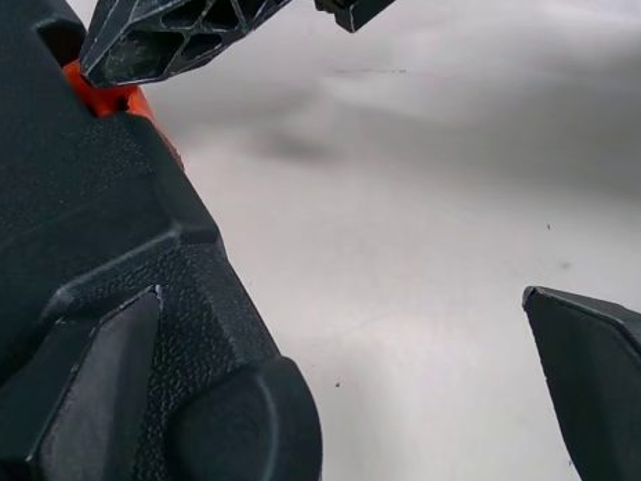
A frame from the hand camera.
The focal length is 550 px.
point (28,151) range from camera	114 mm
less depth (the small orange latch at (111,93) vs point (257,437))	point (257,437)
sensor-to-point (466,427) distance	141 mm
